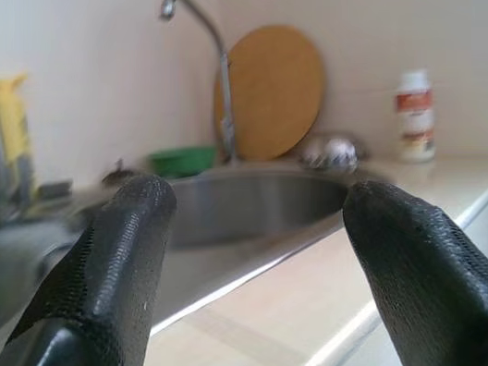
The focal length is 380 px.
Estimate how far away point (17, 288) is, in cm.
38.0
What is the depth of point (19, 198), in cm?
48.8
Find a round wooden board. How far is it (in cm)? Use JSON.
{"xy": [276, 70], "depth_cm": 78.1}
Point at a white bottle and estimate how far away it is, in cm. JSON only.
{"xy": [414, 92], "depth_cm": 55.2}
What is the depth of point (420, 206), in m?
0.077
